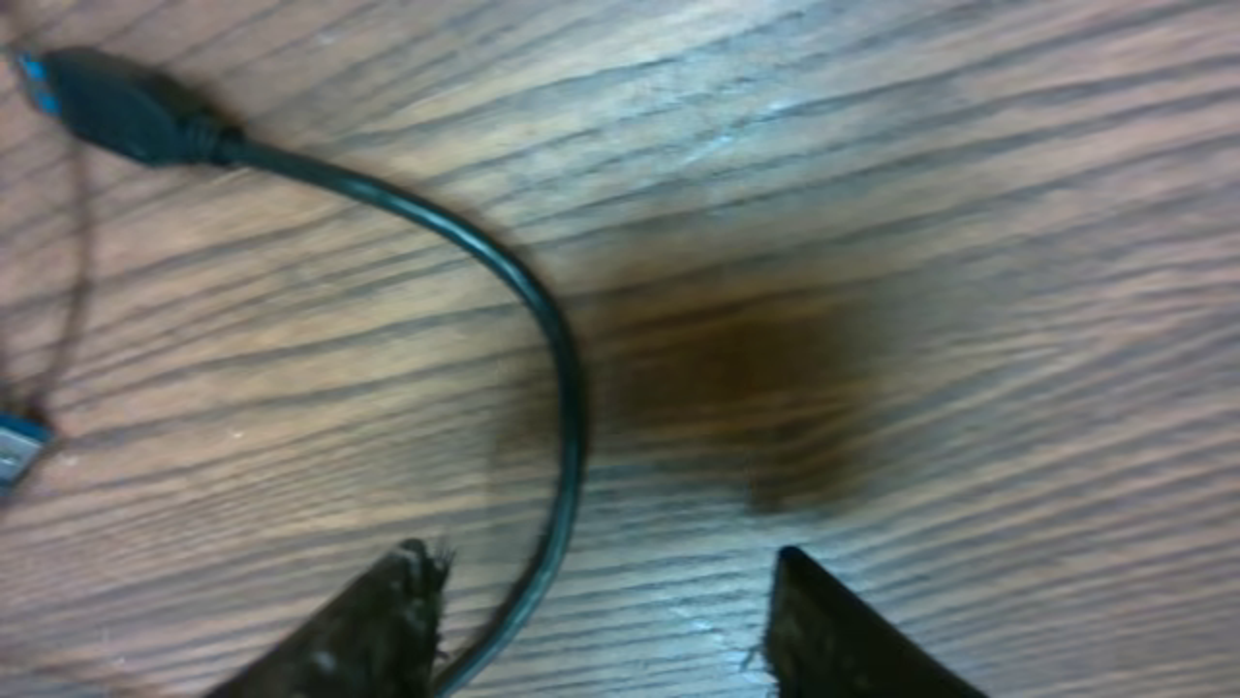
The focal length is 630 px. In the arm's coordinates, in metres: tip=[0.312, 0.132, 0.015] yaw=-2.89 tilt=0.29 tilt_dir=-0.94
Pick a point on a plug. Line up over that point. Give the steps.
Plug: pixel (119, 103)
Going straight down, the gripper lands at: (628, 509)
Offset right in the image: about -0.091 m
Offset up in the image: about 0.074 m
Image right, in the arm's axes = (cos(yaw), sin(yaw)) = (cos(-2.89), sin(-2.89)) = (-0.969, -0.249)
Image up, in the arm's axes = (-sin(yaw), cos(yaw)) = (0.249, -0.969)
Move = offset right * image right + offset up * image up = -0.091 * (-0.969, -0.249) + 0.074 * (0.249, -0.969) = (0.107, -0.049) m
Target = tip + move = (0.312, 0.132) + (0.107, -0.049) = (0.419, 0.083) m
Distance to move = sqrt(0.107^2 + (-0.049)^2) = 0.118 m
Lined up before the move (within 0.02 m)? 0.118 >= 0.02, so no
